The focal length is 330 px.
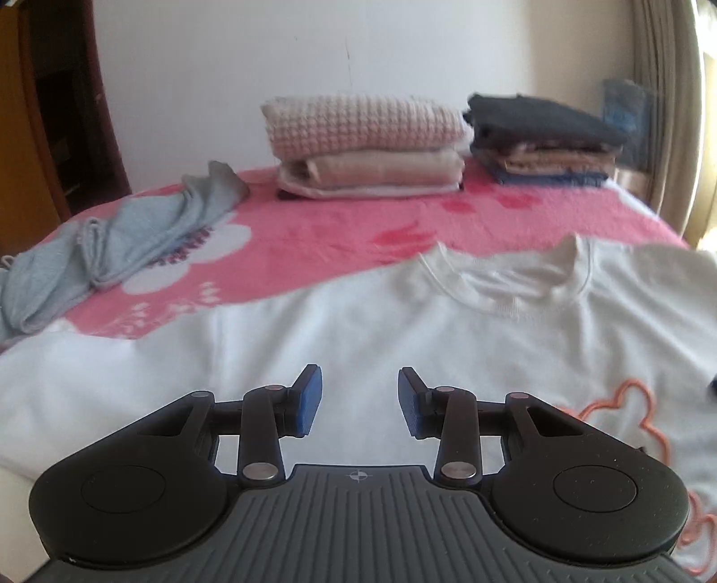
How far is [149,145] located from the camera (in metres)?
1.32

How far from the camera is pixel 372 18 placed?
0.99m

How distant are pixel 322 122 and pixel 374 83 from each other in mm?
995

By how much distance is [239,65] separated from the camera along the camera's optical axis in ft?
3.64

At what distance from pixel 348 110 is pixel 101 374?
422 mm

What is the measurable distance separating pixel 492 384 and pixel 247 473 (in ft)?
0.62

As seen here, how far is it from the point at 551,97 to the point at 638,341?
1.43 m

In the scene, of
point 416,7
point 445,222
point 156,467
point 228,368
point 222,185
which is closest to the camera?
point 156,467

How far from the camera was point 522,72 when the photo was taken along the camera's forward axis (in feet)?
3.53

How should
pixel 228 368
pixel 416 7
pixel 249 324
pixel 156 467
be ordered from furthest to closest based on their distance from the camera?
1. pixel 416 7
2. pixel 249 324
3. pixel 228 368
4. pixel 156 467

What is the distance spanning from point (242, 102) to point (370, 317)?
1.37 meters

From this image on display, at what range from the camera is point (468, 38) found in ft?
3.33

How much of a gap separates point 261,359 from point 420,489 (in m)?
0.20

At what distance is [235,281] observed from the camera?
0.34 metres

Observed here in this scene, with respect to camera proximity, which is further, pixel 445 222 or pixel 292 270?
pixel 445 222

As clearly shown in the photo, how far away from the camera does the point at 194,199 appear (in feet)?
1.50

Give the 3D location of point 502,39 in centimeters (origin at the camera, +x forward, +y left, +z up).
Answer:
(99.5, -58.5, 105.0)

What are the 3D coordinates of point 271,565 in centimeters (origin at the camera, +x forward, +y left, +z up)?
(3.8, 1.4, -4.2)

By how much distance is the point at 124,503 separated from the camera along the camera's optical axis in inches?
1.74

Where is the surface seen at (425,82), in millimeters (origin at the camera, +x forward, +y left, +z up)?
(1159, -267, 866)

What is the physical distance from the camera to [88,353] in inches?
8.90

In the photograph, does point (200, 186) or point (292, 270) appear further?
point (200, 186)

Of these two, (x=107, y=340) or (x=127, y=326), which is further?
(x=127, y=326)
